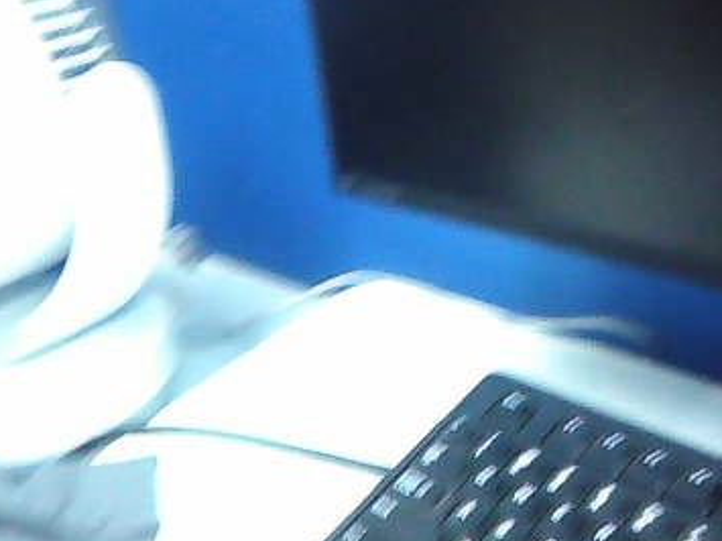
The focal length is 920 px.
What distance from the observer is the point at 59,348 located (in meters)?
0.566

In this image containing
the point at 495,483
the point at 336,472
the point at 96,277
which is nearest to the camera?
the point at 495,483

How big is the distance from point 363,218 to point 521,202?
0.279 metres

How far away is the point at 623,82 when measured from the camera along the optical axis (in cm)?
31.3

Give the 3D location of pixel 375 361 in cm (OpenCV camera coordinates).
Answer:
(0.8, 5.2, 53.3)

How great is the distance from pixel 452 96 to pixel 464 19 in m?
0.031

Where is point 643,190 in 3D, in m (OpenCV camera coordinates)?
(0.097, -0.027, 0.328)

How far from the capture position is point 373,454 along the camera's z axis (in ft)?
1.520

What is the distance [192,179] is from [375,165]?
0.378m

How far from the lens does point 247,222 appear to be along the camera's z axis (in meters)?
0.727

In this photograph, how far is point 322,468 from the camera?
0.455 meters

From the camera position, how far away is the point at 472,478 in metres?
0.398

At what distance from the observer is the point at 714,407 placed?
474mm

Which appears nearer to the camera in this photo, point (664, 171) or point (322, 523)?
point (664, 171)

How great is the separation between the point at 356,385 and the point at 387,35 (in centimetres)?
21.6

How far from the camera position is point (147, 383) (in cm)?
56.7

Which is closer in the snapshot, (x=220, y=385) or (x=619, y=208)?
(x=619, y=208)

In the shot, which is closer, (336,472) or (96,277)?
(336,472)

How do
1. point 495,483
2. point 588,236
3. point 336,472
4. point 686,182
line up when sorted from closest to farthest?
point 686,182 → point 588,236 → point 495,483 → point 336,472

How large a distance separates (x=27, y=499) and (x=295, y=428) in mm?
141

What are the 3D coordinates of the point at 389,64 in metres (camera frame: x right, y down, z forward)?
(0.011, -0.080, 0.371)

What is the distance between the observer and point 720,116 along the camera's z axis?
29.8cm

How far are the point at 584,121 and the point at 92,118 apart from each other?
26.3cm
